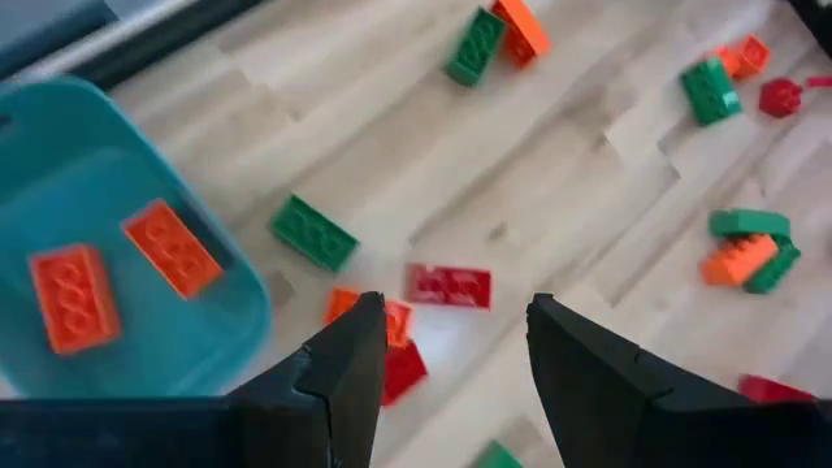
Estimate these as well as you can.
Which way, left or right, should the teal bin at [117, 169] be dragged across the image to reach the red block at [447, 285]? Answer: right
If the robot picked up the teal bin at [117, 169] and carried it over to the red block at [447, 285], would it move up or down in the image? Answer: down
